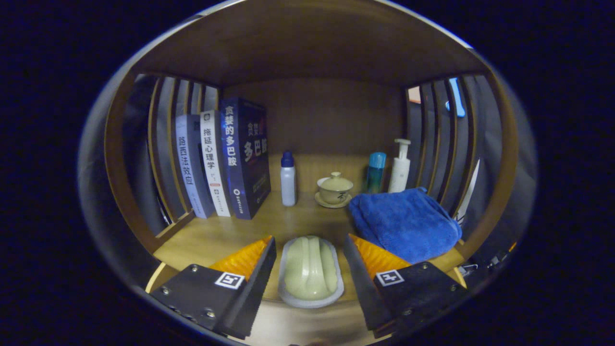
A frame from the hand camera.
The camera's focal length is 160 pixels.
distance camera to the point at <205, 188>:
28.2cm
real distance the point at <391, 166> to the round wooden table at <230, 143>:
round wooden table not found
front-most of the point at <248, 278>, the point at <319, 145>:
the point at <248, 278>
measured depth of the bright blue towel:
20.1cm
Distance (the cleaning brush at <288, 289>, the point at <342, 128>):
41.2cm
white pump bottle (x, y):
<399, 168>
